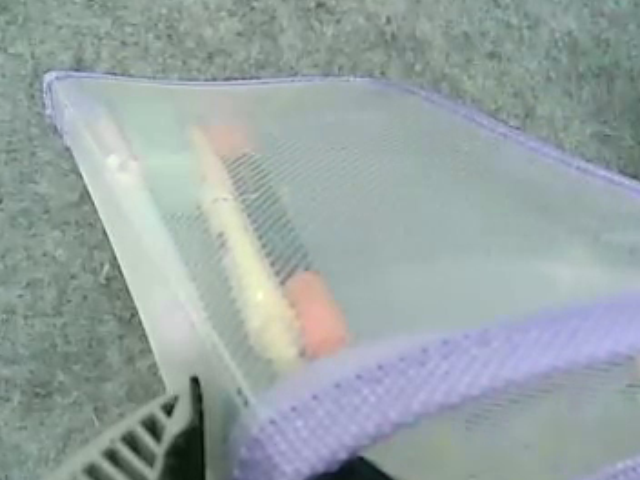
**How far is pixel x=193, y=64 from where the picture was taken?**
0.305 m.

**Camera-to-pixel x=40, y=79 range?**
0.280 m.

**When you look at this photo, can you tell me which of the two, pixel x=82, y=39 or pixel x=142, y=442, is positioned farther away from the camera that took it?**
Pixel x=82, y=39.

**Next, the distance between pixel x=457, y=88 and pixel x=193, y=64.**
0.115 m.

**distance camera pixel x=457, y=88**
0.354 m.

